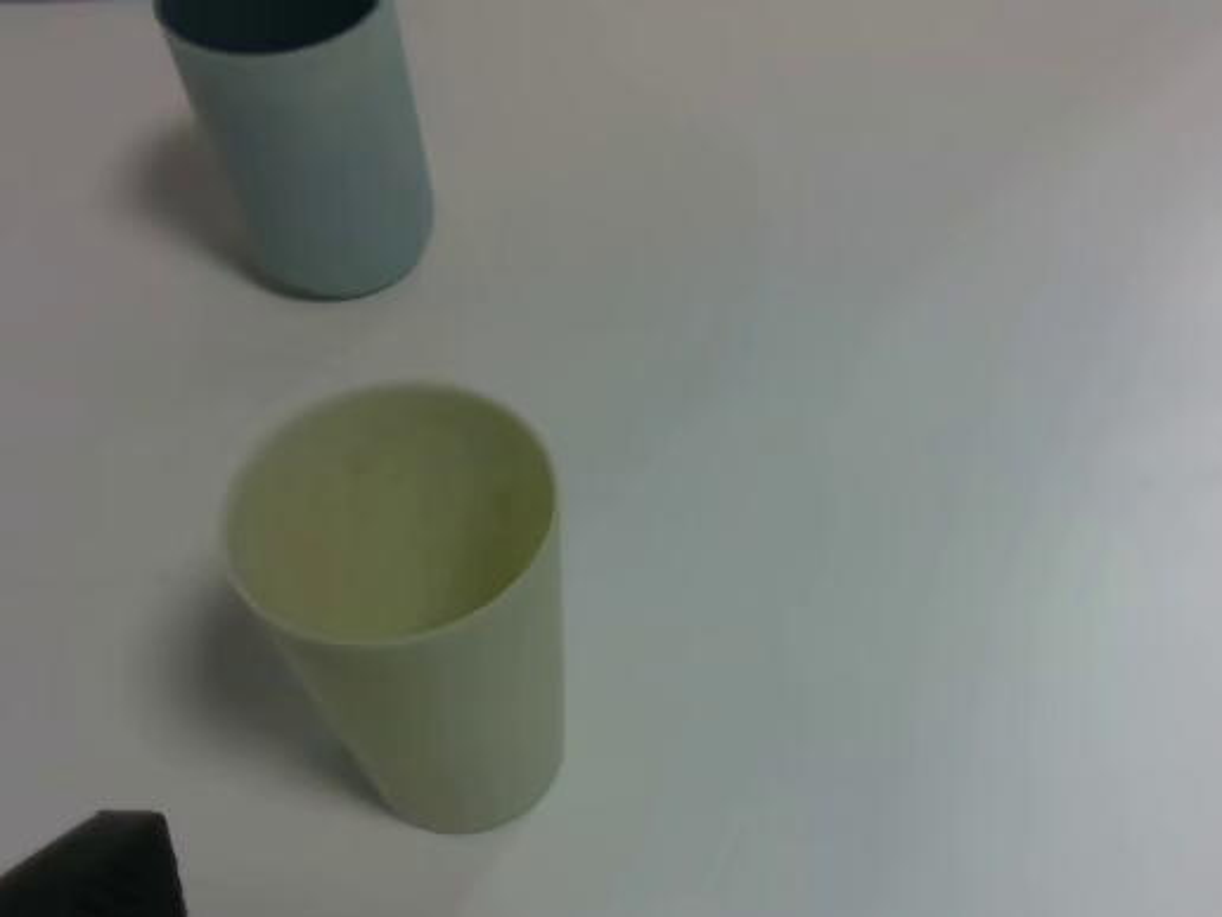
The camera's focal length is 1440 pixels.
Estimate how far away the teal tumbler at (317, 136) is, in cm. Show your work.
Actual span: about 6.3 cm
Opposite edges: (218, 157), (415, 116)
Span in pixels = sqrt((415 - 218)^2 + (157 - 116)^2) = 201 px
Distance from the camera = focal length * actual span / span in pixels = 1440 * 6.3 / 201 = 45.1 cm
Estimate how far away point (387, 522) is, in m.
0.37
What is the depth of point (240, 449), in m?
0.47
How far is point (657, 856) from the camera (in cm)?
39.9
